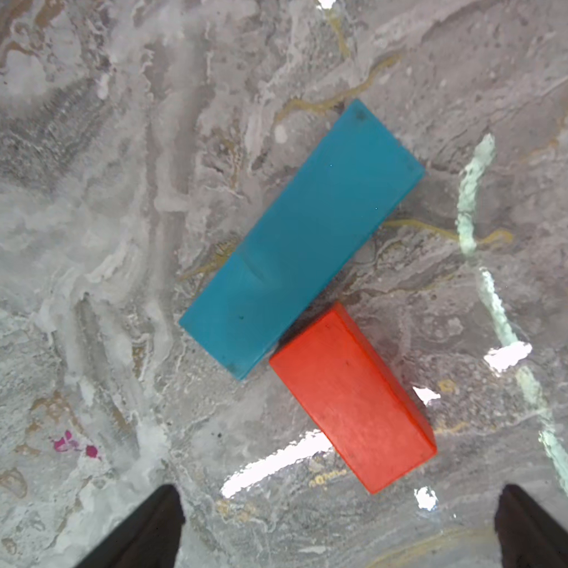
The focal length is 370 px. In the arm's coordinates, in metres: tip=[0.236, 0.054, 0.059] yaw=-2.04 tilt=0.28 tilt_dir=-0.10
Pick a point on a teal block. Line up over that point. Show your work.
Teal block: pixel (303, 239)
Going straight down, the gripper lands at: (347, 428)
Gap right in the picture ~ -0.014 m
Gap up in the picture ~ 0.061 m
Picture right, in the arm's axes = (cos(yaw), sin(yaw)) = (cos(-2.04), sin(-2.04)) = (-0.452, -0.892)
Picture up, in the arm's axes = (-sin(yaw), cos(yaw)) = (0.892, -0.452)
Move = gap right * picture right + gap up * picture up = -0.014 * (-0.452, -0.892) + 0.061 * (0.892, -0.452) = (0.061, -0.015) m
Goal = tip + move = (0.236, 0.054) + (0.061, -0.015) = (0.297, 0.039) m
Length of the move = sqrt(0.061**2 + (-0.015)**2) = 0.063 m
Lined up to begin with (within 0.02 m)? 0.063 >= 0.02, so no
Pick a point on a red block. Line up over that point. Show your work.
Red block: pixel (350, 396)
Going straight down, the gripper lands at: (347, 428)
Gap right in the picture ~ 0.001 m
Gap up in the picture ~ 0.012 m
Picture right, in the arm's axes = (cos(yaw), sin(yaw)) = (cos(-2.04), sin(-2.04)) = (-0.452, -0.892)
Picture up, in the arm's axes = (-sin(yaw), cos(yaw)) = (0.892, -0.452)
Move = gap right * picture right + gap up * picture up = 0.001 * (-0.452, -0.892) + 0.012 * (0.892, -0.452) = (0.010, -0.006) m
Goal = tip + move = (0.236, 0.054) + (0.010, -0.006) = (0.246, 0.048) m
Length of the move = sqrt(0.010**2 + (-0.006)**2) = 0.012 m
Lined up to begin with (within 0.02 m)? 0.012 < 0.02, so yes
